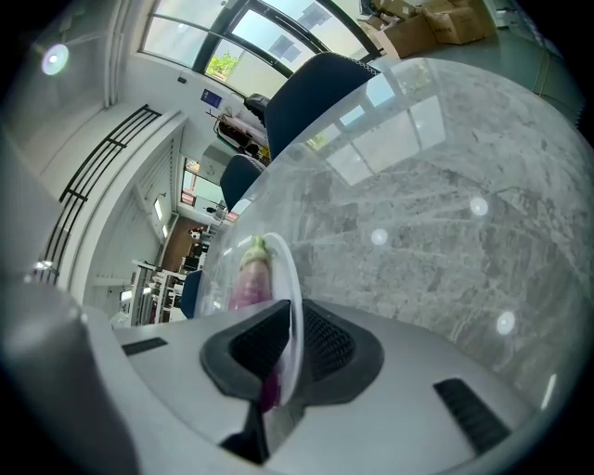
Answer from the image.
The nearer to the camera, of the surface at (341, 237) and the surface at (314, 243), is the surface at (341, 237).
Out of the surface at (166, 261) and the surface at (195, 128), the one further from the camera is the surface at (166, 261).
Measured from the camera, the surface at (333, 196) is 13.7 cm away.
